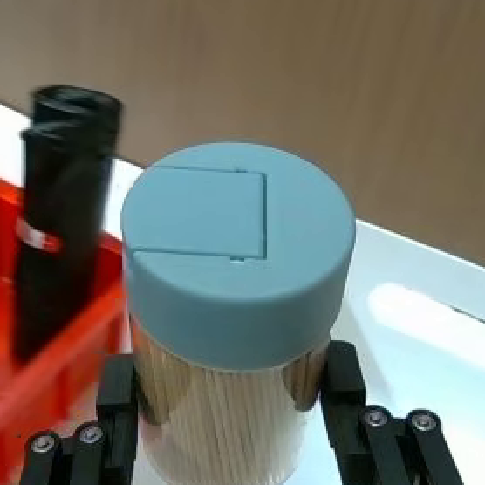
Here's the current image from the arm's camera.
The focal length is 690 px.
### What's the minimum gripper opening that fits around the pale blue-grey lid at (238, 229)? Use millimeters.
41 mm

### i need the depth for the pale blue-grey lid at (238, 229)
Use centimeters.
12.8 cm

